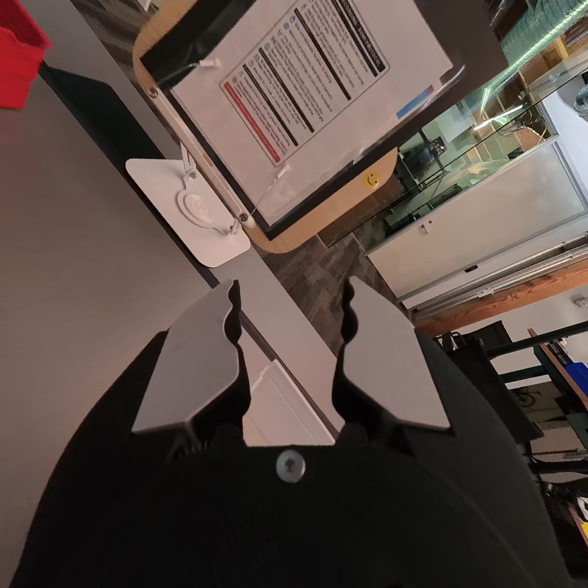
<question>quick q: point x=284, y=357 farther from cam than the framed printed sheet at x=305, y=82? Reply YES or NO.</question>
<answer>YES</answer>
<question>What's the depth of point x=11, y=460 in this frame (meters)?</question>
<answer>about 0.199 m</answer>
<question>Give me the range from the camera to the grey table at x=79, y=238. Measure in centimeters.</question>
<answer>about 30.9 cm</answer>
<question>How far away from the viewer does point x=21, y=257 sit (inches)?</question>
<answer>about 10.2 in</answer>
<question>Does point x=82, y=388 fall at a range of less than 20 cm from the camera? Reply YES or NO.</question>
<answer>NO</answer>
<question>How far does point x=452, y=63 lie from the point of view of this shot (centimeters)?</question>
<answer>about 28.7 cm</answer>
